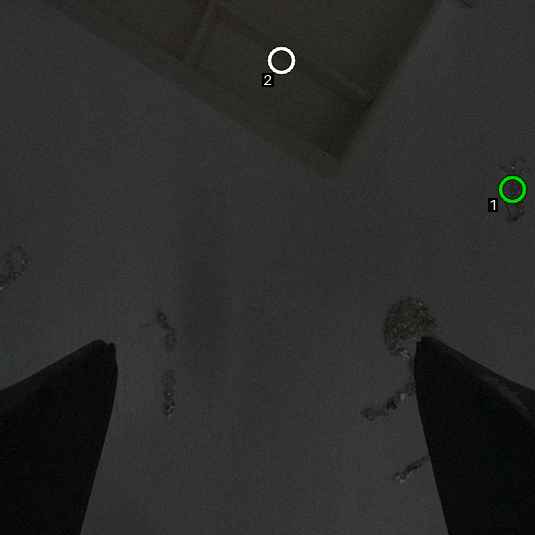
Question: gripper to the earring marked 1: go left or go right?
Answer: right

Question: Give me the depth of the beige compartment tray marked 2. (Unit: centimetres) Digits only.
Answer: 30.5

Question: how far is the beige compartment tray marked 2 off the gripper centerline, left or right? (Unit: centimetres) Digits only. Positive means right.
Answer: 1.0

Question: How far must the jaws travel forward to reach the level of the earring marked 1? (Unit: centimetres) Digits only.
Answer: 17.4

